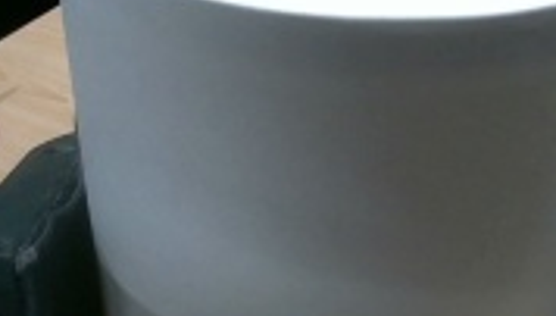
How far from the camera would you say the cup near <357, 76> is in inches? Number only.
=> 1.9
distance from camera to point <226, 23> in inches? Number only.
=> 1.9
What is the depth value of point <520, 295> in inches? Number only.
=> 2.6
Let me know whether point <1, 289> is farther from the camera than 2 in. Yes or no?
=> yes
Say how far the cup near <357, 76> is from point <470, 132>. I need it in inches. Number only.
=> 0.4
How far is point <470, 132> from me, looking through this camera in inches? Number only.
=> 2.0
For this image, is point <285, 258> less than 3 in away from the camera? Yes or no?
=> yes
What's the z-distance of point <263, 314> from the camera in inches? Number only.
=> 2.5
